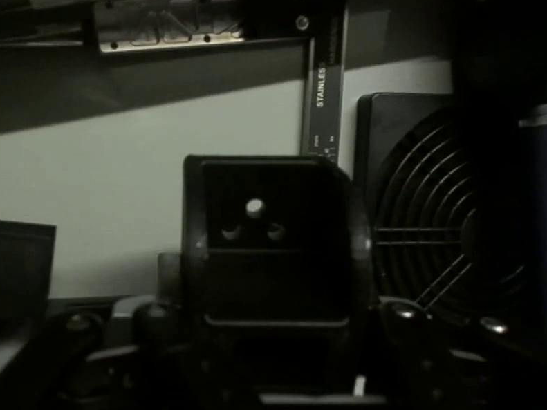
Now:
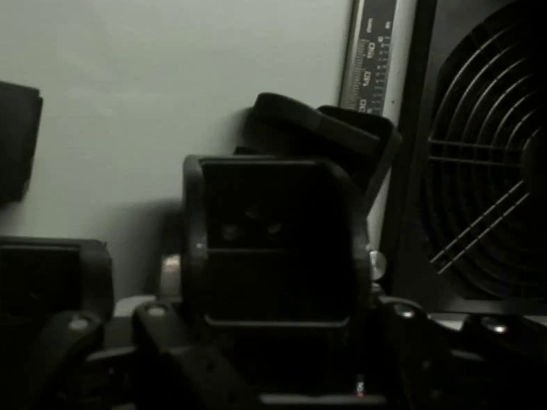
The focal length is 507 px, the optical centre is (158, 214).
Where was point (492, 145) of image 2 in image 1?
[433, 227]
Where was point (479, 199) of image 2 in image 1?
[426, 272]
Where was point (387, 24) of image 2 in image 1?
[332, 138]
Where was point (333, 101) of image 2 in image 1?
hidden
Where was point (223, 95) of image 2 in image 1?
hidden
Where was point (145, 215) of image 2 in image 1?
hidden
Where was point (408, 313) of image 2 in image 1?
on the gripper
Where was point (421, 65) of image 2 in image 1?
[363, 169]
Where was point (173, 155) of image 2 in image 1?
hidden
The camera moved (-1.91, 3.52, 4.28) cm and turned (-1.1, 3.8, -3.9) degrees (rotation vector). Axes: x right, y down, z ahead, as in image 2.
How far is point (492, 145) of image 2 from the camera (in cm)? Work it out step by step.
In image 1: (433, 227)
Lens distortion: small
Corrected for the turn = (433, 227) rotated by (1.1, -3.8, 3.9) degrees = (390, 234)
Shift in x = 390 - 492 = -102 px
Pixels from centre = 390 - 158 = 232 px
Depth = (focal length × move right - pixels from centre × move ahead) / shift = (507 × (-1.91) - 232 × 4.28) / (-102) = (-968.37 - 992.96) / (-102) = -1961.33 / (-102) = 19.2 cm
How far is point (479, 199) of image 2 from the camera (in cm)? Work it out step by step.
In image 1: (426, 272)
Lens distortion: small
Corrected for the turn = (426, 272) rotated by (1.1, -3.8, 3.9) degrees = (380, 277)
Shift in x = 380 - 479 = -99 px
Pixels from centre = 380 - 158 = 222 px
Depth = (focal length × move right - pixels from centre × move ahead) / shift = (507 × (-1.91) - 222 × 4.28) / (-99) = (-968.37 - 950.16) / (-99) = -1918.53 / (-99) = 19.4 cm
